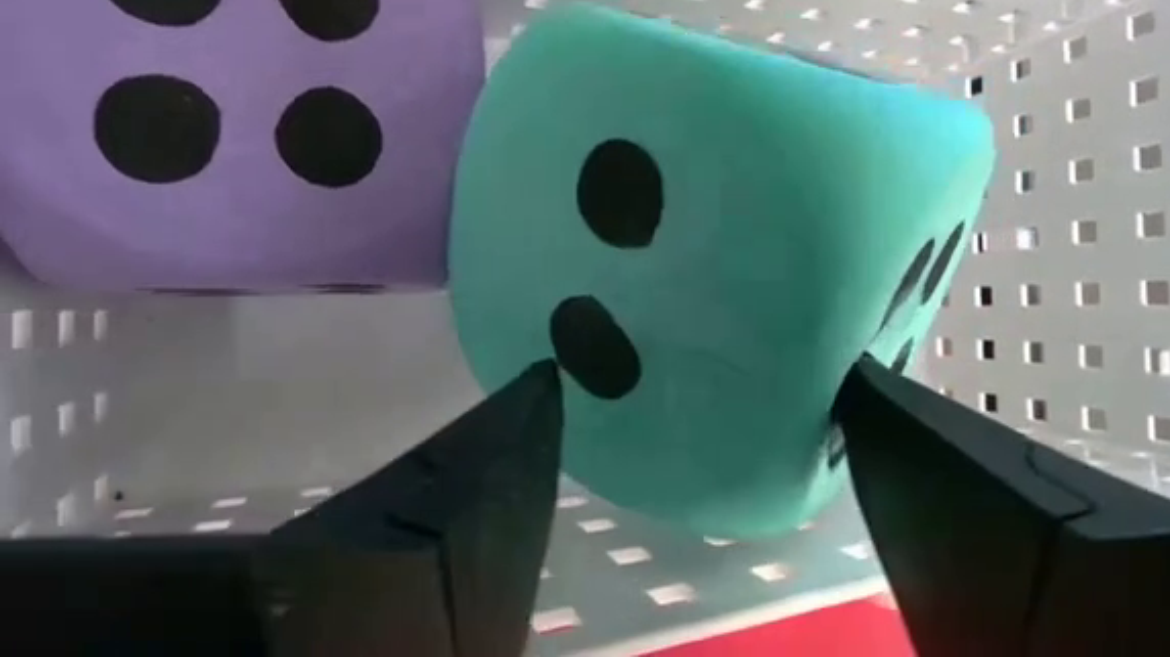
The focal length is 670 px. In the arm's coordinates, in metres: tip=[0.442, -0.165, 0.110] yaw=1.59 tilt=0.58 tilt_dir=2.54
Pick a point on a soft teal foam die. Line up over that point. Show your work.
Soft teal foam die: at (714, 299)
Spot straight below the gripper: (718, 400)
Gap right in the picture: about -0.009 m
Gap up in the picture: about 0.015 m
Picture right, in the arm's axes = (cos(yaw), sin(yaw)) = (cos(1.59), sin(1.59)) = (-0.019, 1.000)
Picture up, in the arm's axes = (-sin(yaw), cos(yaw)) = (-1.000, -0.019)
Move = gap right * picture right + gap up * picture up = -0.009 * (-0.019, 1.000) + 0.015 * (-1.000, -0.019) = (-0.015, -0.009) m
Goal = tip + move = (0.442, -0.165) + (-0.015, -0.009) = (0.427, -0.174) m
Distance to move = sqrt((-0.015)^2 + (-0.009)^2) = 0.017 m
Lined up before the move (within 0.02 m)? 0.017 < 0.02, so yes
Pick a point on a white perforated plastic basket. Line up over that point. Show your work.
White perforated plastic basket: at (1064, 187)
Spot straight below the gripper: (718, 400)
Gap right in the picture: about 0.154 m
Gap up in the picture: about 0.063 m
Picture right, in the arm's axes = (cos(yaw), sin(yaw)) = (cos(1.59), sin(1.59)) = (-0.019, 1.000)
Picture up, in the arm's axes = (-sin(yaw), cos(yaw)) = (-1.000, -0.019)
Move = gap right * picture right + gap up * picture up = 0.154 * (-0.019, 1.000) + 0.063 * (-1.000, -0.019) = (-0.066, 0.153) m
Goal = tip + move = (0.442, -0.165) + (-0.066, 0.153) = (0.376, -0.012) m
Distance to move = sqrt((-0.066)^2 + 0.153^2) = 0.167 m
Lined up before the move (within 0.02 m)? 0.167 >= 0.02, so no
